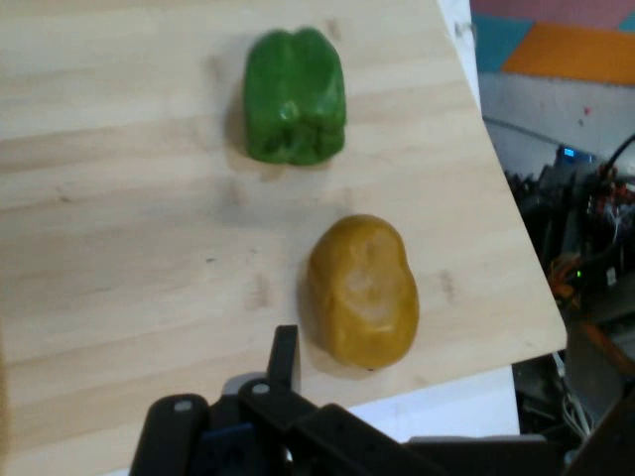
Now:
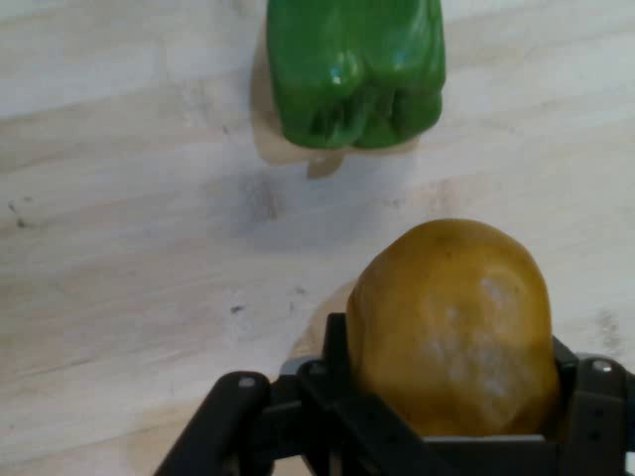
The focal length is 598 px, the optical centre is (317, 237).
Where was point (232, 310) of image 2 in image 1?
[207, 261]
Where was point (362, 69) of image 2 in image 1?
[298, 112]
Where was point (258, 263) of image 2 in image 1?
[225, 233]
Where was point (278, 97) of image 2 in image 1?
[248, 124]
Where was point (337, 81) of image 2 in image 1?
[284, 117]
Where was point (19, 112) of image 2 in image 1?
[66, 129]
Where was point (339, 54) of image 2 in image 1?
[285, 103]
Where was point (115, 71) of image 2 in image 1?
[133, 108]
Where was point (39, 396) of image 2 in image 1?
[74, 310]
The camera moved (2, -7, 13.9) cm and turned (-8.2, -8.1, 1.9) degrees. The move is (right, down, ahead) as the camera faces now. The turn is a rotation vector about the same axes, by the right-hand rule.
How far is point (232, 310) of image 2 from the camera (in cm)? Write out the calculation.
Match in image 1: (207, 261)
Lens distortion: small
Without the rotation = (207, 261) rotated by (8.2, 8.1, -1.9) degrees = (292, 178)
Parallax in y = 178 - 310 = -132 px
Pixels from centre = 178 - 237 = -59 px
Depth = (focal length * move down - pixels from centre * move ahead) / parallax = (598 * (-7) - (-59) * 13.9) / (-132) = (-4186 - (-820.1)) / (-132) = -3365.9 / (-132) = 25.5 cm
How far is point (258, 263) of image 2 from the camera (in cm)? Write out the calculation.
Match in image 1: (225, 233)
Lens distortion: small
Without the rotation = (225, 233) rotated by (8.2, 8.1, -1.9) degrees = (308, 149)
Parallax in y = 149 - 263 = -114 px
Pixels from centre = 149 - 237 = -88 px
Depth = (focal length * move down - pixels from centre * move ahead) / parallax = (598 * (-7) - (-88) * 13.9) / (-114) = (-4186 - (-1223.2)) / (-114) = -2962.8 / (-114) = 26.0 cm
